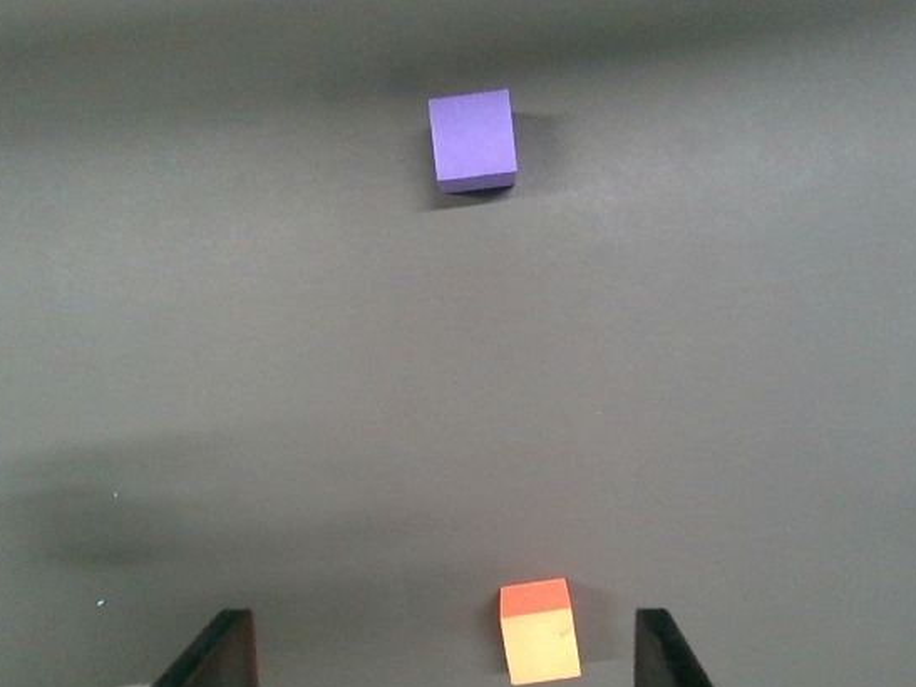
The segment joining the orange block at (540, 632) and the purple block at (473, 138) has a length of sixteen inches.
